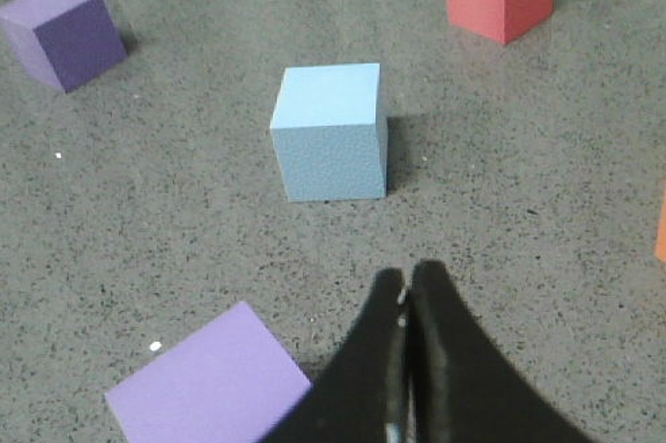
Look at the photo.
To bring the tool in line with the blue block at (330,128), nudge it left.
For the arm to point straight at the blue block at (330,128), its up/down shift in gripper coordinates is 0.056 metres down.
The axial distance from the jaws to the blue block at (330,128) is 0.250 metres.
